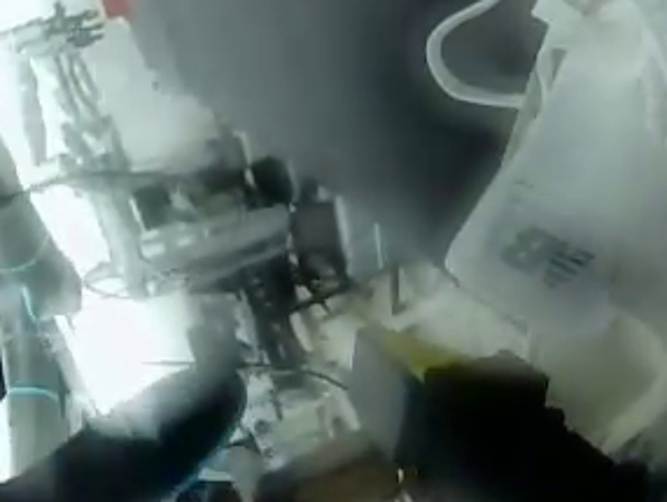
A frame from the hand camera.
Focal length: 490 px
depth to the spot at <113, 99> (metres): 3.714
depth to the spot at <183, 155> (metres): 4.053
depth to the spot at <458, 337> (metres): 2.116
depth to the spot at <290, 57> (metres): 0.590
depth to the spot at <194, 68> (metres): 1.301
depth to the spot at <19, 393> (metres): 0.580
